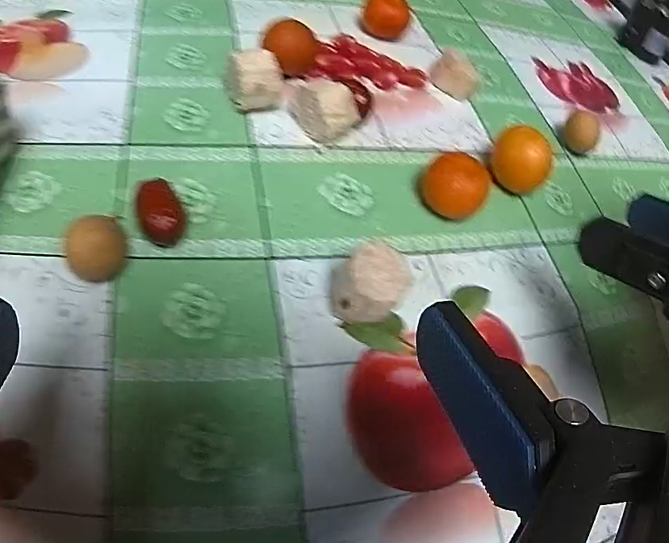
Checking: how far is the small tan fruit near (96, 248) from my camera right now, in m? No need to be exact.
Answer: ~0.15 m
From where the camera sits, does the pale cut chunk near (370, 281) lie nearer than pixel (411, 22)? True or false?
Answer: true
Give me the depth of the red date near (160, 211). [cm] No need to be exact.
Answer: ~17 cm
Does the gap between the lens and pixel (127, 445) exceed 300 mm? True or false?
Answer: false
